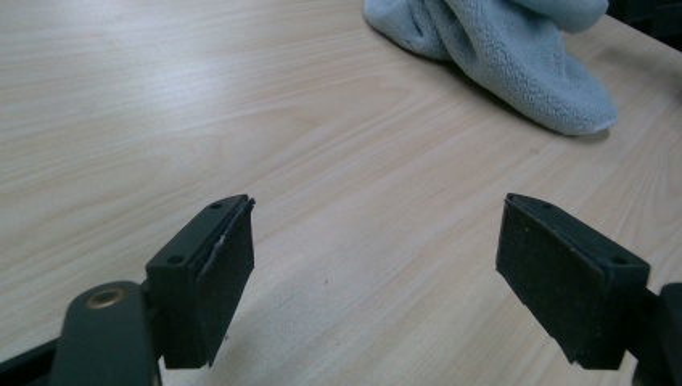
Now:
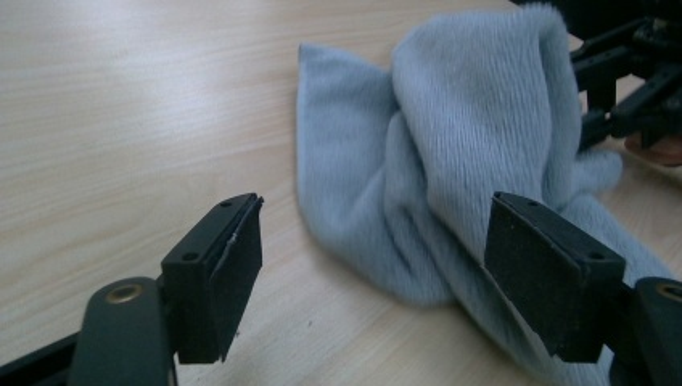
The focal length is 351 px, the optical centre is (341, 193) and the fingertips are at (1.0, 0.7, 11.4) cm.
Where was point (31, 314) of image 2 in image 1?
[40, 274]
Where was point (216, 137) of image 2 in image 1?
[221, 100]
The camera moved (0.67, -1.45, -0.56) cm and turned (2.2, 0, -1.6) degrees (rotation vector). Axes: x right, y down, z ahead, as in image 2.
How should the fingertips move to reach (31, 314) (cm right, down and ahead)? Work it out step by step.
Match in image 1: (40, 274)
Lens distortion: small
With the camera's turn undone = (40, 274) rotated by (-2.2, 0, 1.6) degrees = (35, 280)
Shift in y = 280 - 314 = -34 px
Pixels from centre = 280 - 193 = 87 px
Depth = (focal length * move down - pixels from centre * move ahead) / shift = (351 * (-1.45) - 87 * (-0.56)) / (-34) = (-508.95 - (-48.72)) / (-34) = -460.23 / (-34) = 13.5 cm
Right of the camera: about -12.1 cm
Down from the camera: about 4.7 cm
Offset = (right, down, depth) - fingertips = (-12.1, 4.7, 13.5) - (1.0, 0.7, 11.4) = (-13.1, 4.0, 2.1) cm
If I closed now, would that point be between the fingertips? no
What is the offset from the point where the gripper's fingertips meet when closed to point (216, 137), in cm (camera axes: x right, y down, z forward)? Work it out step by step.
Match in image 1: (221, 100)
Lens distortion: small
With the camera's turn undone = (221, 100) rotated by (-2.2, 0, 1.6) degrees = (225, 111)
Shift in y = 111 - 137 = -26 px
Pixels from centre = 111 - 193 = -82 px
Depth = (focal length * move down - pixels from centre * move ahead) / shift = (351 * (-1.45) - (-82) * (-0.56)) / (-26) = (-508.95 - 45.92) / (-26) = -554.87 / (-26) = 21.3 cm
Right of the camera = (x - centre x) * depth / focal length = (216 - 341) * 21.3 / 351 = -7.6 cm
Down from the camera = (y - centre y) * depth / focal length = (137 - 193) * 21.3 / 351 = -3.4 cm
Offset = (right, down, depth) - fingertips = (-7.6, -3.4, 21.3) - (1.0, 0.7, 11.4) = (-8.6, -4.1, 9.9) cm
If I closed now, would that point be between the fingertips? no
